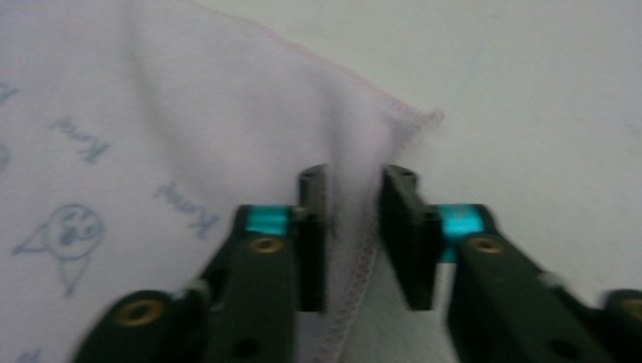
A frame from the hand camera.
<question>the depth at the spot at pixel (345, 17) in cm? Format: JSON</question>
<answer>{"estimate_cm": 14.9}</answer>
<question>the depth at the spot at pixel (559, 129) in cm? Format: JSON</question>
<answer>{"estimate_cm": 12.3}</answer>
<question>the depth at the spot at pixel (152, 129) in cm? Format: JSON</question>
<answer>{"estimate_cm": 12.9}</answer>
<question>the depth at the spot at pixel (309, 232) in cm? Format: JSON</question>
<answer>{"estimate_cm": 7.6}</answer>
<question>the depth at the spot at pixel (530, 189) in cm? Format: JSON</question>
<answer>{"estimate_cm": 11.4}</answer>
